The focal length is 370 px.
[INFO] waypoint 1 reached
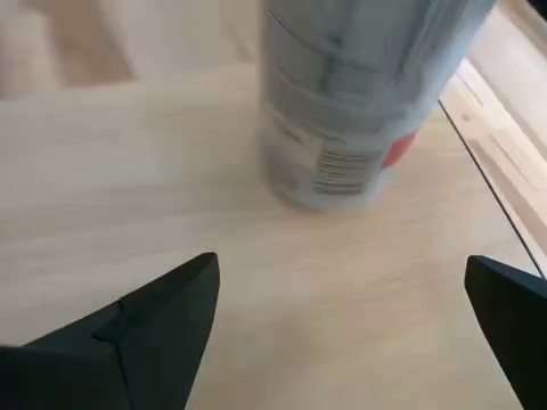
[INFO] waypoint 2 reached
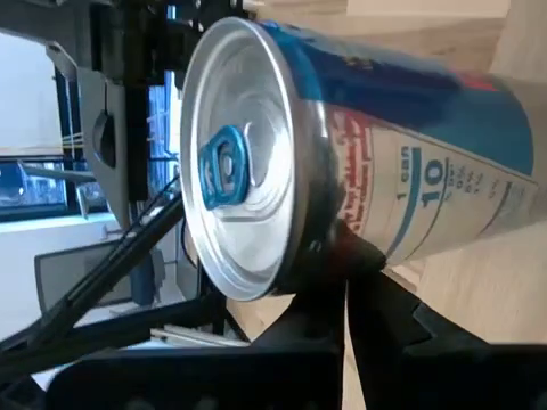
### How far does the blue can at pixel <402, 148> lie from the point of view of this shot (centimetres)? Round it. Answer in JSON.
{"estimate_cm": 8}

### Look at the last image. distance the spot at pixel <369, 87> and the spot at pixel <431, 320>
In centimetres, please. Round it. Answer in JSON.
{"estimate_cm": 5}

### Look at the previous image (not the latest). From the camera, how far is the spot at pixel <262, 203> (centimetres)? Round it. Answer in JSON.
{"estimate_cm": 17}

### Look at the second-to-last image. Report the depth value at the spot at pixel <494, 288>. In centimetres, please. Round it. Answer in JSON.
{"estimate_cm": 9}

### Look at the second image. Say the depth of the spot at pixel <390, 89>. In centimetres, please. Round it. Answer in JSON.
{"estimate_cm": 8}

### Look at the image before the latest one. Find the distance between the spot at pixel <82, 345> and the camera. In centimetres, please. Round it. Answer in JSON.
{"estimate_cm": 6}

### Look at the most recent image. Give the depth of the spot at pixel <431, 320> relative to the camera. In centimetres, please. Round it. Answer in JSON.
{"estimate_cm": 6}

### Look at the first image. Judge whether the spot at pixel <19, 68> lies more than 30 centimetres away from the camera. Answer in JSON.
{"estimate": false}

